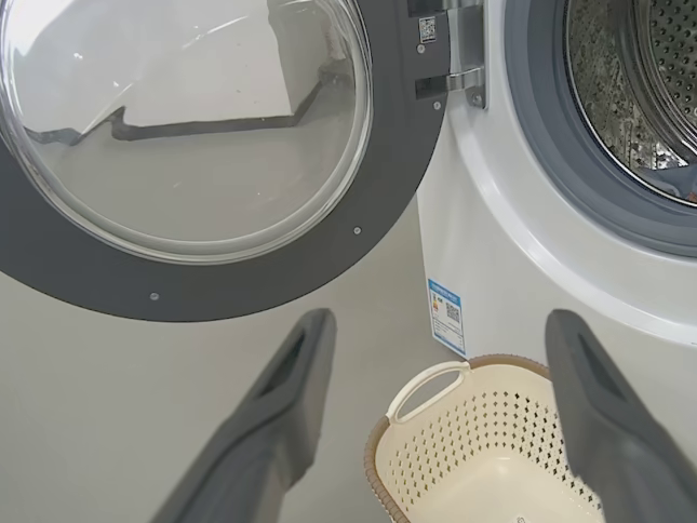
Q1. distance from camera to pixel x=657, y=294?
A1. about 17.2in

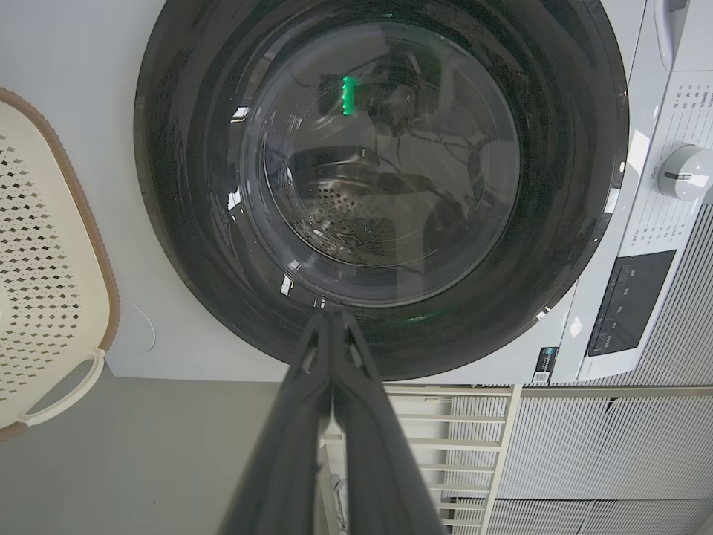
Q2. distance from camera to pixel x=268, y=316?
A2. about 16.3in

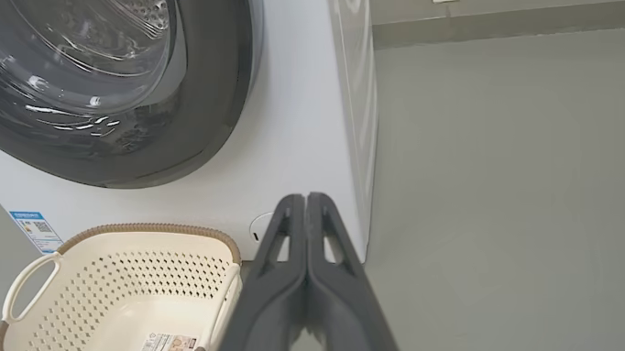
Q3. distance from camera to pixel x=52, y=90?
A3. about 20.9in

